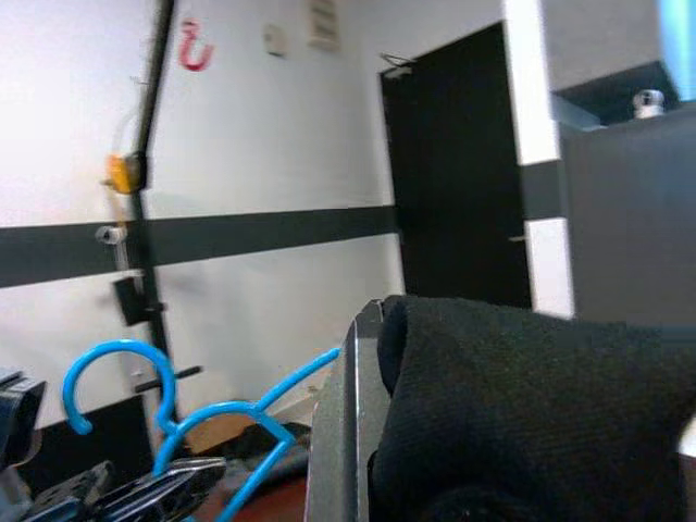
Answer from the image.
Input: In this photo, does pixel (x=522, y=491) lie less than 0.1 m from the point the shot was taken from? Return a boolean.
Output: true
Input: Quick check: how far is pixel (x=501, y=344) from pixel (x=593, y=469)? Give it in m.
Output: 0.027 m
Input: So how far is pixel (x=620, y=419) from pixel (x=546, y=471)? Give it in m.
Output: 0.015 m
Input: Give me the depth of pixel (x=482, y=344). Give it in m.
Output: 0.066 m
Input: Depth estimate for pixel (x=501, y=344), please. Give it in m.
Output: 0.067 m
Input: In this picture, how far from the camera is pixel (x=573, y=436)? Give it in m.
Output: 0.070 m
